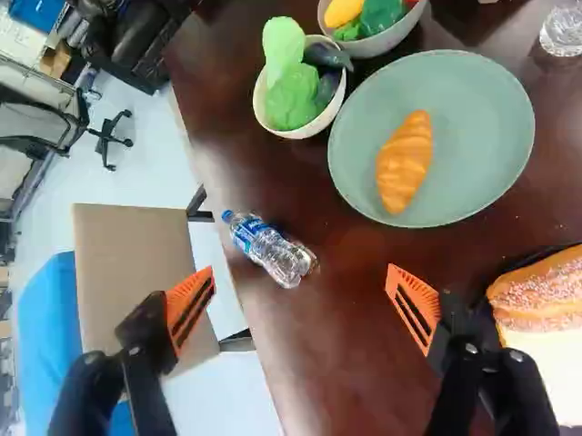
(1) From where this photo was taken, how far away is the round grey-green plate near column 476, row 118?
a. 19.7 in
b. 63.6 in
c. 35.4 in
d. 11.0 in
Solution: d. 11.0 in
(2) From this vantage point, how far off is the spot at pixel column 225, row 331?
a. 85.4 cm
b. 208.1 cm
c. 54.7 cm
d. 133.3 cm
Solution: d. 133.3 cm
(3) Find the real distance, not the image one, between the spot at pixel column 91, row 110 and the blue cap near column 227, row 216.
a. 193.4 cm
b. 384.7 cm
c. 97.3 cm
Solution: b. 384.7 cm
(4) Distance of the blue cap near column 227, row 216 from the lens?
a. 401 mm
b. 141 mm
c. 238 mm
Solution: a. 401 mm
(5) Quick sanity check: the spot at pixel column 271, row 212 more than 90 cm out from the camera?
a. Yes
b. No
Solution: b. No
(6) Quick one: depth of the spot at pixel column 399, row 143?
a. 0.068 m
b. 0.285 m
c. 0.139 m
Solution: b. 0.285 m
